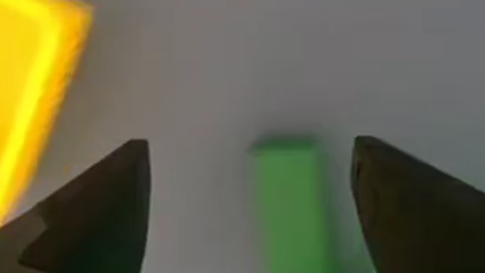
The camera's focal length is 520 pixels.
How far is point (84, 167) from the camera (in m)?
0.226
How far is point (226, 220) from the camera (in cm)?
22.0
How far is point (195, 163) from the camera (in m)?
0.217
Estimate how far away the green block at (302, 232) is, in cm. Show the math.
Real span ≈ 2.7 cm
Edge pixels: (261, 239), (329, 229)
Span in the image = √((329 − 261)² + (239 − 229)²) = 69 px
Depth = focal length × real span / span in the image = 520 × 2.7 / 69 = 20.3 cm
